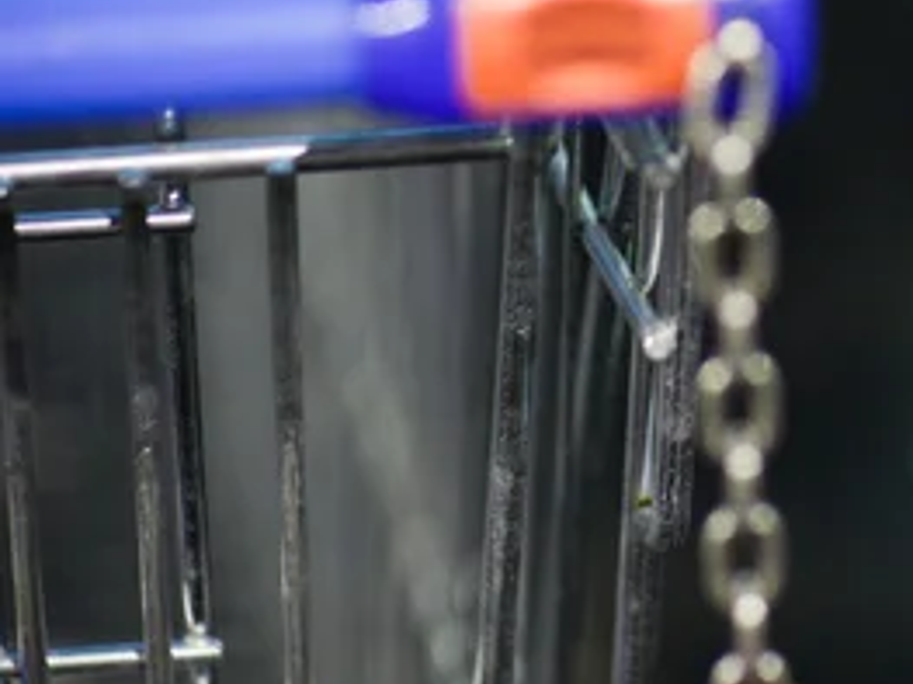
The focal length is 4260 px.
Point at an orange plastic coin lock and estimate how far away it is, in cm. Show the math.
Position in the image: (578, 39)
Edge pixels: (459, 53), (713, 22)
Apparent size = sqrt((713 - 459)**2 + (53 - 22)**2) = 256 px
True size ~ 5.0 cm
Distance = focal length * true size / apparent size = 4260 * 5.0 / 256 = 83.2 cm
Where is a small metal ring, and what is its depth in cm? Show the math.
Position in the image: (730, 92)
Edge pixels: (713, 161), (751, 22)
Apparent size = sqrt((751 - 713)**2 + (161 - 22)**2) = 144 px
True size ~ 2.8 cm
Distance = focal length * true size / apparent size = 4260 * 2.8 / 144 = 82.8 cm
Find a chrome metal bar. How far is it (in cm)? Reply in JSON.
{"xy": [189, 532], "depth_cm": 96.6}
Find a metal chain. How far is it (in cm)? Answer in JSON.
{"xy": [741, 348], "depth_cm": 86.5}
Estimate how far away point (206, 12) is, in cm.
83.5
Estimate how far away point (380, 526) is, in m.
1.218
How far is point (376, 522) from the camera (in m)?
1.220
